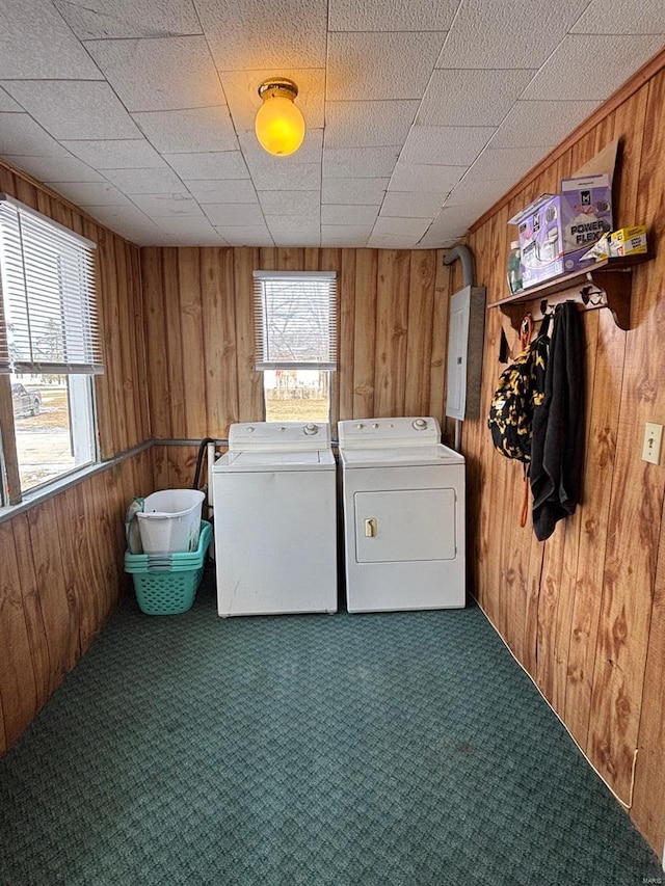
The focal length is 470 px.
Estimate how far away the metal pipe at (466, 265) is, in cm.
273.8
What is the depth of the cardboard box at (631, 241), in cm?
130.9
